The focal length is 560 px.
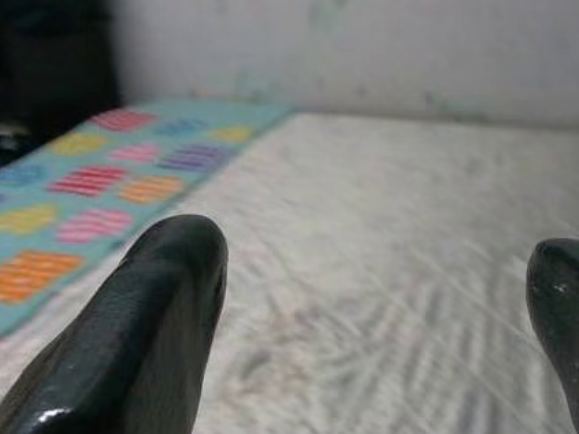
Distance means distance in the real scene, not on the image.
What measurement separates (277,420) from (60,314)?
380 millimetres

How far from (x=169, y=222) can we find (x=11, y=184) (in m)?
1.283

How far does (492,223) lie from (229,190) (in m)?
0.512

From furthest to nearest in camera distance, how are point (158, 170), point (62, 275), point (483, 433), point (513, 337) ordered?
1. point (158, 170)
2. point (62, 275)
3. point (513, 337)
4. point (483, 433)

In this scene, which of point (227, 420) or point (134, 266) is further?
point (227, 420)

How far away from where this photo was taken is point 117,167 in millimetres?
1280

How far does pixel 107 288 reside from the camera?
0.076m

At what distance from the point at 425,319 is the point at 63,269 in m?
0.566

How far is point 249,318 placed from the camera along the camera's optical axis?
754 millimetres

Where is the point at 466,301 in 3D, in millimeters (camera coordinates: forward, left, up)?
(743, -241, -116)

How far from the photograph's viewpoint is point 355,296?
77.4 cm

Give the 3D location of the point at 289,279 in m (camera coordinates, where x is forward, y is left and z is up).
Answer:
(0.828, -0.002, -0.092)

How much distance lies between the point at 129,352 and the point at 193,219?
3.9 cm

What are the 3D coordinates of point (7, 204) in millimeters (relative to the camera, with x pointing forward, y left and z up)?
(1155, 550, 24)

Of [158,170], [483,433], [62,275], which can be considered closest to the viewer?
[483,433]

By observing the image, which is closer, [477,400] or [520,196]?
[477,400]

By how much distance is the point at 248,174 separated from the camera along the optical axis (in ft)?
3.951

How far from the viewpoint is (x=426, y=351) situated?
2.173 feet

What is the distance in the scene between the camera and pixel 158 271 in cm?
7.9

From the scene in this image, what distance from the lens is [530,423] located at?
551 mm

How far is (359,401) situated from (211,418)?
158 mm

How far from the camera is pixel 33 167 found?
4.329ft

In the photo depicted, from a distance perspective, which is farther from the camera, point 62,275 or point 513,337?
point 62,275
